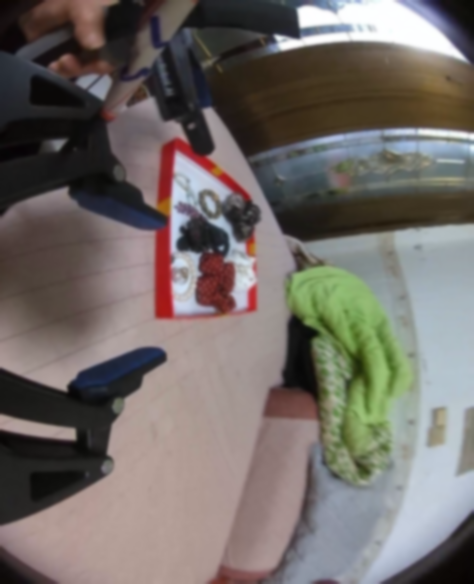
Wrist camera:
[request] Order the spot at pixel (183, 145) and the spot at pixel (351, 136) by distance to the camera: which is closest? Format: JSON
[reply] {"answer": "spot at pixel (183, 145)"}
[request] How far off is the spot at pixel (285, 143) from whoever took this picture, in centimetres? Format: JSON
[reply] {"answer_cm": 80.3}
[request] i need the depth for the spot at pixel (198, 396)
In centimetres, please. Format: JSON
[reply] {"answer_cm": 33.8}
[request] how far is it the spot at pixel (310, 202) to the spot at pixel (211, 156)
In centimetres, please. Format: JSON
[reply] {"answer_cm": 80.1}
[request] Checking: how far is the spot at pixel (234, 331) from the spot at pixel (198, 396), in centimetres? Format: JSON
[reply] {"answer_cm": 15.8}
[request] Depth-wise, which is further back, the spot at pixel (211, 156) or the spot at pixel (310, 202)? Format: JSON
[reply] {"answer": "spot at pixel (310, 202)"}
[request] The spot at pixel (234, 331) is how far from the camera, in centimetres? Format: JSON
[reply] {"answer_cm": 45.1}
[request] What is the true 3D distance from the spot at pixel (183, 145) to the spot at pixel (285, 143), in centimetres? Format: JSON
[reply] {"answer_cm": 72.8}
